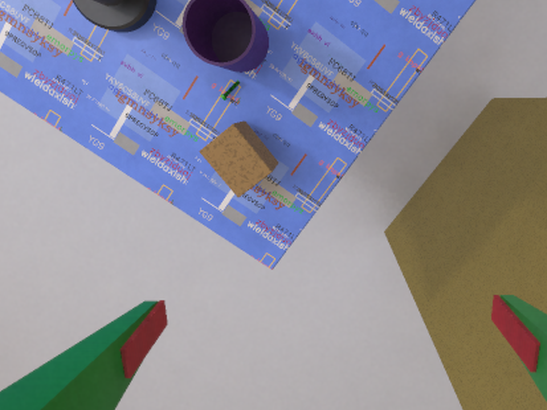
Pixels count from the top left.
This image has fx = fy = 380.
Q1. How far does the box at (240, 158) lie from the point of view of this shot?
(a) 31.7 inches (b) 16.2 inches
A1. b

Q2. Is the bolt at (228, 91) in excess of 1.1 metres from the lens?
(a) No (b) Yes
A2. a

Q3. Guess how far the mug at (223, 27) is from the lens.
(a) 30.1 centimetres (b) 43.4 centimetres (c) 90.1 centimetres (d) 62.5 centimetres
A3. b

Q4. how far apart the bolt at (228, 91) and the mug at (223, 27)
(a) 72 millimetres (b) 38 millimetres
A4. a

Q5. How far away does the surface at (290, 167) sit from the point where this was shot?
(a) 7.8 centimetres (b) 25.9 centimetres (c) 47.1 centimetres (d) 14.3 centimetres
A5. c

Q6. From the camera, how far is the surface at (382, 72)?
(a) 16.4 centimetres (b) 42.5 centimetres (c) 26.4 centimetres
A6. b

